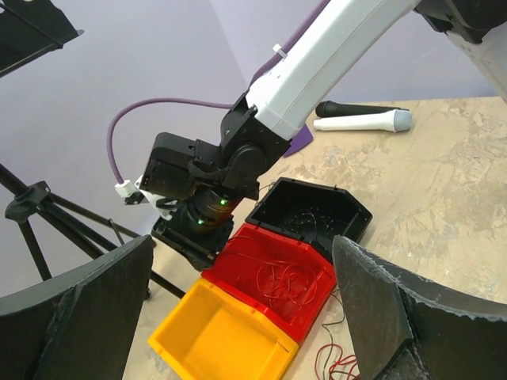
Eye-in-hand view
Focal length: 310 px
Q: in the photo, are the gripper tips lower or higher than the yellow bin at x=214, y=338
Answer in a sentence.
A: In the photo, the gripper tips appear higher than the yellow bin at x=214, y=338.
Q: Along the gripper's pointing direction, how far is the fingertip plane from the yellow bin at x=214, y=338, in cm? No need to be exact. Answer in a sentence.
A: The remaining forward travel before the fingers are even with the yellow bin at x=214, y=338 is 7 cm.
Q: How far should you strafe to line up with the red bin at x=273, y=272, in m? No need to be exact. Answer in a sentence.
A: The left/right gap between the gripper fingers and the red bin at x=273, y=272 measures 0.04 m right.
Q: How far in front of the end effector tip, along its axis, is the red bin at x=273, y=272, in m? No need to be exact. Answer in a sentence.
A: The red bin at x=273, y=272 lies ahead of the gripper tips, along the gripper axis, by 0.17 m.
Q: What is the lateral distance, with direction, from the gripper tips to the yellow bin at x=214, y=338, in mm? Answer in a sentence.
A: I need to move sideways to line up with the yellow bin at x=214, y=338, and the move is 62 mm left.
